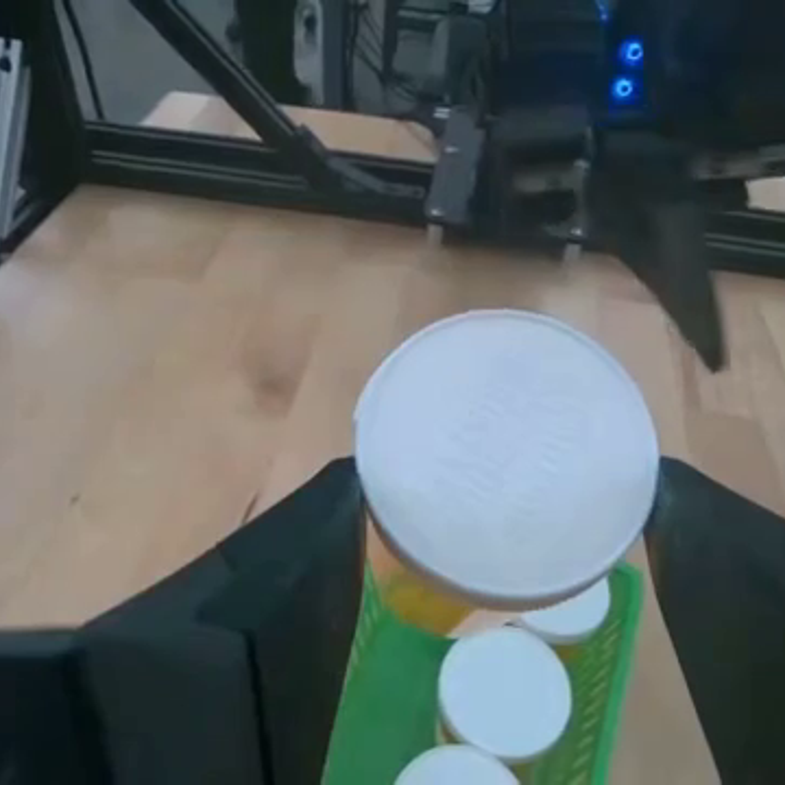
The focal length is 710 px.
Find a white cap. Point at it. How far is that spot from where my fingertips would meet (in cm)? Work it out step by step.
Where the fingertips would meet: pixel (500, 511), depth ≈ 10.9 cm
White cap: pixel (504, 417), depth ≈ 10.5 cm
Forward = object depth - fingertip depth = 10.5 - 10.9 = -0.4 cm
Right of the fingertips ≈ 0.0 cm
Down from the fingertips ≈ -1.5 cm
Total distance = sqrt(forward^2 + right^2 + down^2) = sqrt((-0.4)^2 + 0.0^2 + (-1.5)^2) = 1.6 cm
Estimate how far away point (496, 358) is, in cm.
11.0
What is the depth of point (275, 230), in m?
0.549
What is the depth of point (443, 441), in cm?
10.3
